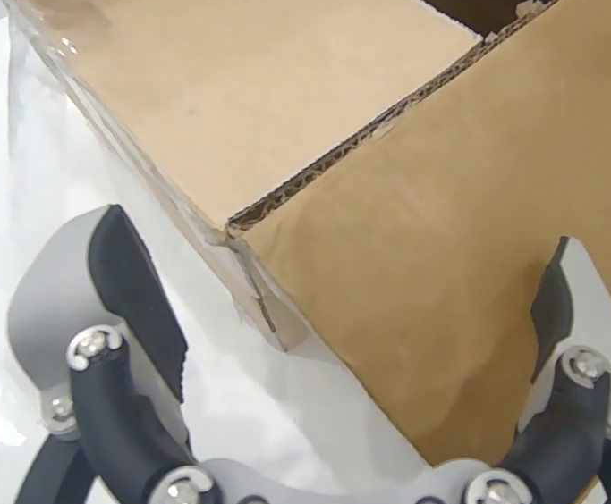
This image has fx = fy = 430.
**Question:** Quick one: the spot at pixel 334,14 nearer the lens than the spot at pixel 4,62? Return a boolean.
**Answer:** true

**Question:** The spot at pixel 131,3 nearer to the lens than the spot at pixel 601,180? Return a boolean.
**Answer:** false

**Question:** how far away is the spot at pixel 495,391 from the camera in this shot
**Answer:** 12.3 centimetres

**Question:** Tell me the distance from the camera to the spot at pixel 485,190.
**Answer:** 13.0 centimetres

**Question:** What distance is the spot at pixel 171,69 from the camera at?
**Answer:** 14.8 centimetres

